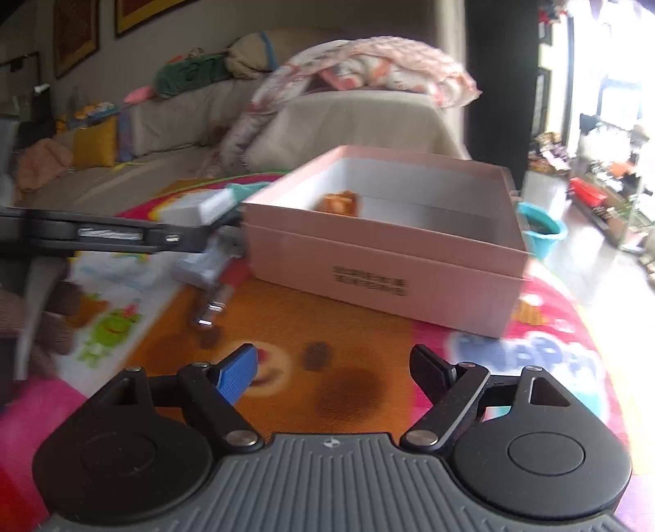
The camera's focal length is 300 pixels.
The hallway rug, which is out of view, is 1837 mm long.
**What distance separates the point at (454, 81) from the camera? I need it in meters.**
0.458 metres

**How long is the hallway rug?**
1837 mm

**Is the point at (227, 188) at a shallower depth than the point at (213, 307)? Return a boolean.**
false

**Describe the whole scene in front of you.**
Your black gripper jaws, one with a blue piece on it, are open over a bright surface printed with cartoon pictures. An open pink box with a white interior and a small brownish item inside stands ahead, with grey and metallic objects to its left. Behind it are a sofa piled with fabrics and cushions, framed pictures on the wall, and a bright area with plants on the right.

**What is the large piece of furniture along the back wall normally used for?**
Sitting and relaxing

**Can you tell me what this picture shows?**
An open pink box sits on a colourful cartoon-print surface in a living room, with black gripper jaws in the foreground and a cloth-covered sofa behind.

**Say how far the point at (213, 307) is from the point at (344, 303). I need it in meters.**
0.095 metres

**For this image, determine the depth of the point at (429, 173). I need it in meters.**
0.326 metres

